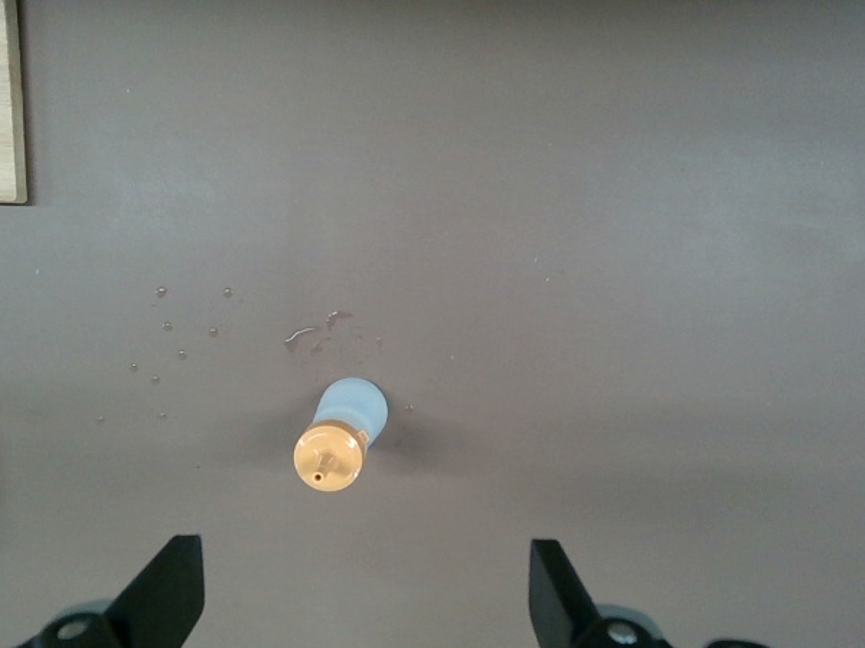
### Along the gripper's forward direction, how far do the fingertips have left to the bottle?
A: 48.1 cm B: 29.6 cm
B

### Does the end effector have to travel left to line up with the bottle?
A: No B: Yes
B

